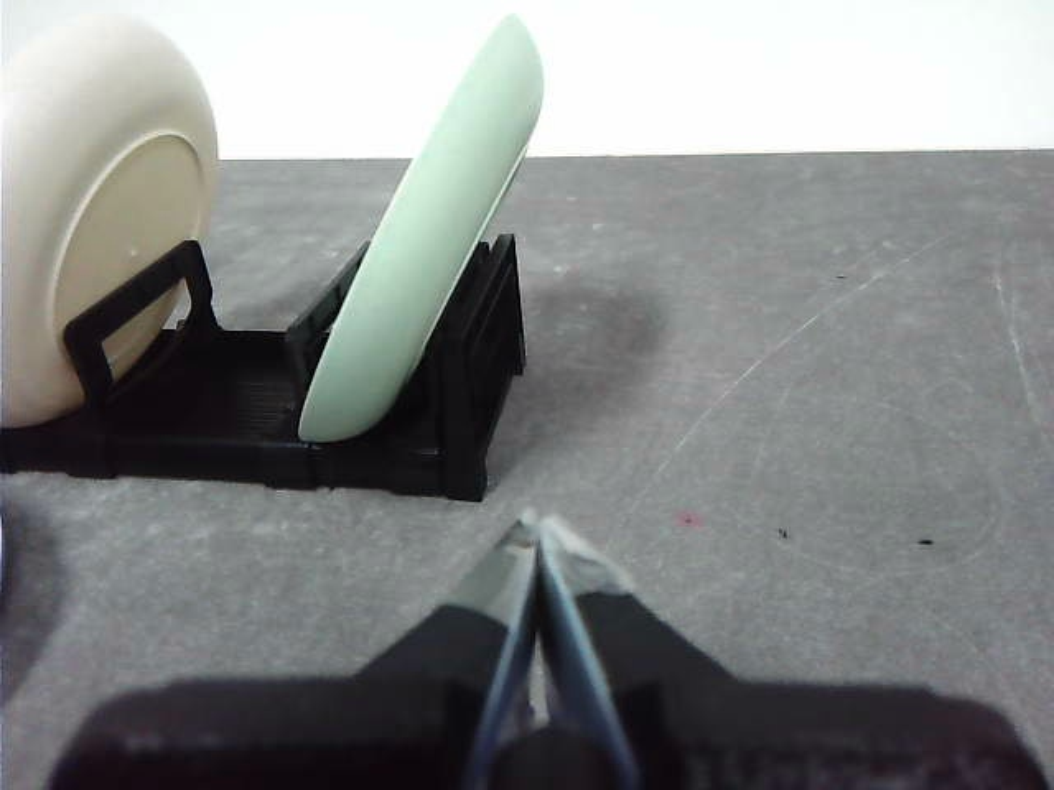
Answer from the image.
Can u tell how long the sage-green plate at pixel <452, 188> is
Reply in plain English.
About 170 millimeters, I think.

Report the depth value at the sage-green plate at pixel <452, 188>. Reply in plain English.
The depth is 240 millimeters.

